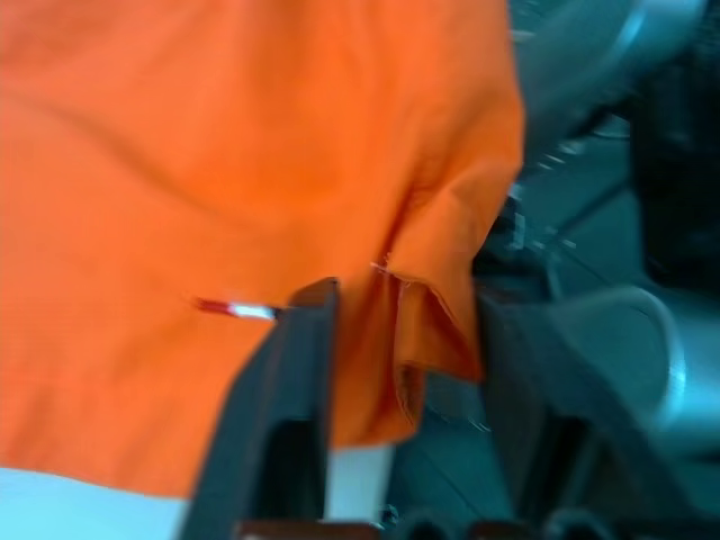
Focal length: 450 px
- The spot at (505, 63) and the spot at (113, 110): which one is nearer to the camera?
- It's the spot at (505, 63).
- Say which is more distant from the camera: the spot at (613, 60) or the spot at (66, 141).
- I'd go with the spot at (613, 60).
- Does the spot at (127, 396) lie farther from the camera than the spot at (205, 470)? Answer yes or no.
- yes
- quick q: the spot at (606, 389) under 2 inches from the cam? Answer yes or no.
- no
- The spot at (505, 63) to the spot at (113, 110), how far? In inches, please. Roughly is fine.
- Around 6 inches, point to point.
